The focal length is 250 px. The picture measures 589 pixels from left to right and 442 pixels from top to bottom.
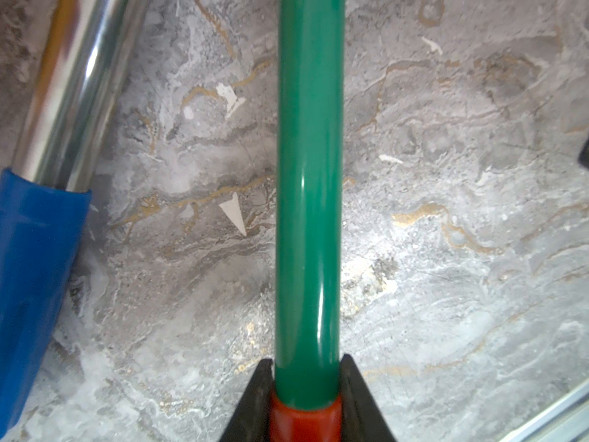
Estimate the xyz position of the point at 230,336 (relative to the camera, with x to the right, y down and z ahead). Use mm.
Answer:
(-33, 57, 131)

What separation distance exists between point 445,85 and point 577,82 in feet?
0.263

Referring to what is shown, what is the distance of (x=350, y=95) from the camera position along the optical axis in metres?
0.119

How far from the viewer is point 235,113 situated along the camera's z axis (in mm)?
115

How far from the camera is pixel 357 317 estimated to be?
0.138m

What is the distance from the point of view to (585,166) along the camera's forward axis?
0.462ft

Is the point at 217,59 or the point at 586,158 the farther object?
the point at 586,158

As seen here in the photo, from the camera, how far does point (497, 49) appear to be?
12.4cm

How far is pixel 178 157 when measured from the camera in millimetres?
115

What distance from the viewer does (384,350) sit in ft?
0.471

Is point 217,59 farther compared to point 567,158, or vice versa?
point 567,158

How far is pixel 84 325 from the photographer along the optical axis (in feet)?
0.400

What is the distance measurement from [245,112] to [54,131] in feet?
0.234

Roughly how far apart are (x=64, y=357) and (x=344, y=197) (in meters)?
0.156

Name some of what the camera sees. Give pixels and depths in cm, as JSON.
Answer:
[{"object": "blue grip", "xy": [18, 268], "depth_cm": 9.8}]

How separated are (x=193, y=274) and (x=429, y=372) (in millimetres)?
152

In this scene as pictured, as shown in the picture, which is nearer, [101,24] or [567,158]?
[101,24]

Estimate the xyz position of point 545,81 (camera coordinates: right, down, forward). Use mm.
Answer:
(136, -71, 130)
